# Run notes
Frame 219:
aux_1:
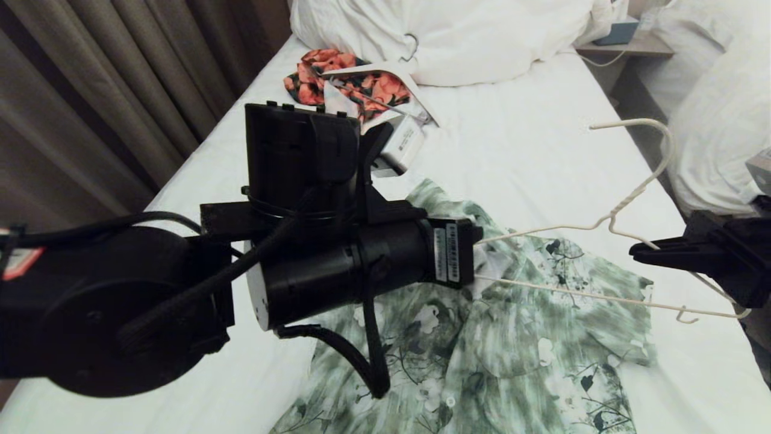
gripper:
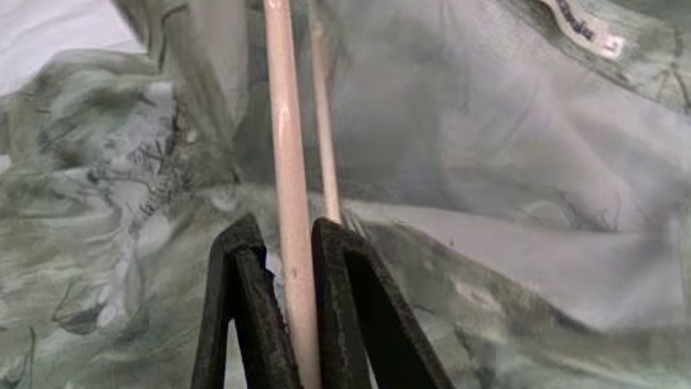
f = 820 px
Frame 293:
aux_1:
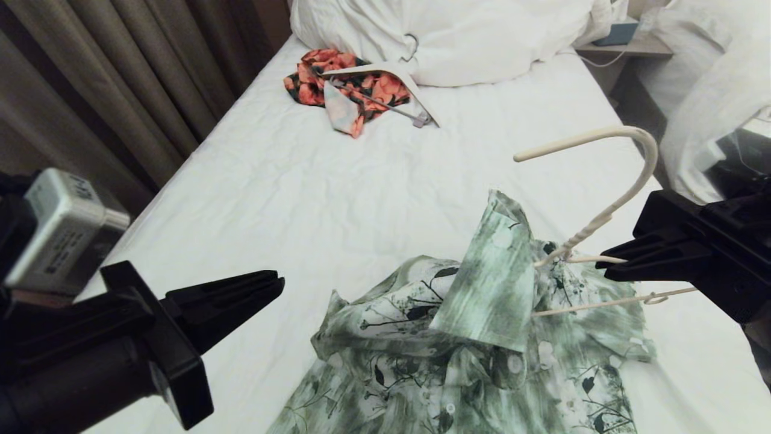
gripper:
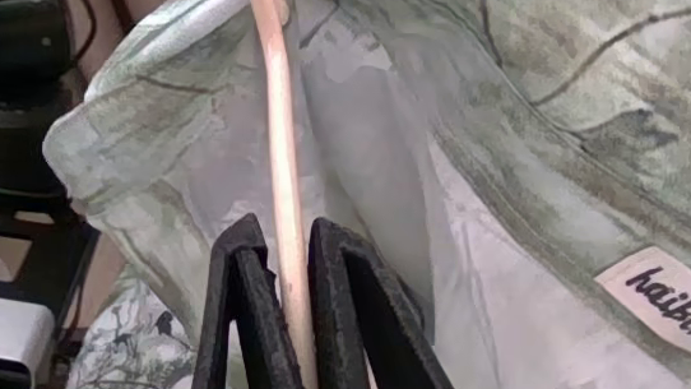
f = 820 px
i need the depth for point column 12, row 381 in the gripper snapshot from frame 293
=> 51.2 cm
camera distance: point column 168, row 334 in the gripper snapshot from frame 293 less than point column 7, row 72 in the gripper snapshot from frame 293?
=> Yes
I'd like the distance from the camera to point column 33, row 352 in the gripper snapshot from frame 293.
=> 52.7 cm
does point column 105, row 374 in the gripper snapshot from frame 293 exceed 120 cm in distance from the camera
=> No
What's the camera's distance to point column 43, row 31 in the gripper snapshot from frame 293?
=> 57.7 cm
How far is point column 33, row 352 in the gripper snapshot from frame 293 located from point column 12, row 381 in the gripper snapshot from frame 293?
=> 2.5 cm
